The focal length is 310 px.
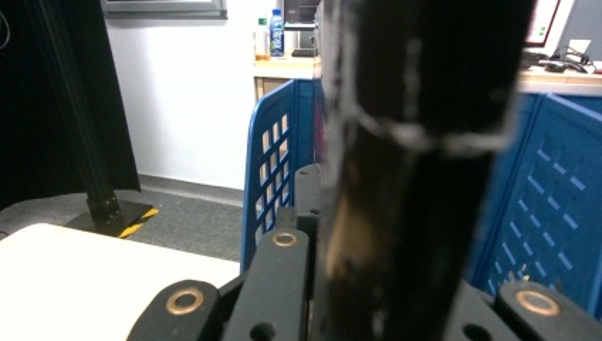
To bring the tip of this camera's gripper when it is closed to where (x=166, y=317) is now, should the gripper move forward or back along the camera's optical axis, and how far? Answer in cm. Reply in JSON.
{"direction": "back", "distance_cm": 5.7}

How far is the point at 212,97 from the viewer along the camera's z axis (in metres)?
1.462

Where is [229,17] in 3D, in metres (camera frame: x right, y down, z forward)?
(-0.295, -0.638, 1.284)

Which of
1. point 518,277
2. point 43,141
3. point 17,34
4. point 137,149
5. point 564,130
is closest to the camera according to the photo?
point 564,130

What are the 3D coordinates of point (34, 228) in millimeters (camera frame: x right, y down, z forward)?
(-441, 96, 509)

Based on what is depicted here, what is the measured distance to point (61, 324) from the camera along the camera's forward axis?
1.149ft

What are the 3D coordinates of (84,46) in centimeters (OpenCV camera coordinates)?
(-85.4, -49.3, 121.3)

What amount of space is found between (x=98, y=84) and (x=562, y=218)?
1533 mm

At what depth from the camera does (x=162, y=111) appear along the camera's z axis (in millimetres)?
1565

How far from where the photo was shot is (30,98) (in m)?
1.254

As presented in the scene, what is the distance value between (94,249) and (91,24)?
1.102 meters

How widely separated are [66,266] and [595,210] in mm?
560

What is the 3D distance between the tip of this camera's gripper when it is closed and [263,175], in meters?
0.089

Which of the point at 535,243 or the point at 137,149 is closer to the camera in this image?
the point at 535,243

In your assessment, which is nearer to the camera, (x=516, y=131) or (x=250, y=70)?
(x=516, y=131)

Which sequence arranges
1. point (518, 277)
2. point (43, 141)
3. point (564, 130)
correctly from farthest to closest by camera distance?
point (43, 141) > point (518, 277) > point (564, 130)

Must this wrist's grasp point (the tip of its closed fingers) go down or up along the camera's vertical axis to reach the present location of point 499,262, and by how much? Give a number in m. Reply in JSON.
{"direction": "down", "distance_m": 0.061}

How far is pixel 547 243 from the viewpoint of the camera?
171 millimetres

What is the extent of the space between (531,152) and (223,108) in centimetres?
140.3

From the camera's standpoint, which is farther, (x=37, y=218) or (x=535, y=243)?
(x=37, y=218)

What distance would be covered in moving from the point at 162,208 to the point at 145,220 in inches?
4.59

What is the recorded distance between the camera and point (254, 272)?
0.066 metres

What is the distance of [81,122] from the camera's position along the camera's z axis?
1301mm

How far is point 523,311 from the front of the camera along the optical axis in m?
0.057

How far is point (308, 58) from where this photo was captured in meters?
1.449

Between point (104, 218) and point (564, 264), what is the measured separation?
5.655 feet

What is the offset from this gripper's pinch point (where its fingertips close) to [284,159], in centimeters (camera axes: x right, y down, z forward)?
(-2.0, -1.4, 11.4)
